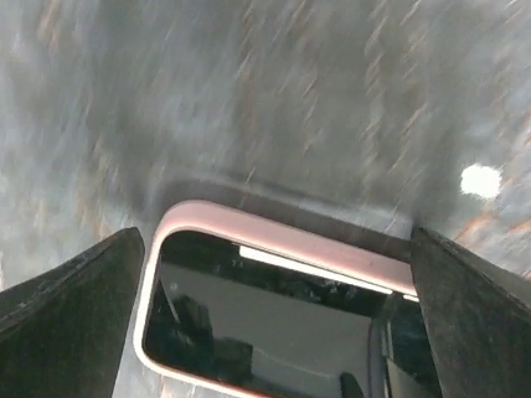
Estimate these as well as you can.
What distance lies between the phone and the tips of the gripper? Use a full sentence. The gap from the gripper tips to the phone is around 2.8 centimetres.
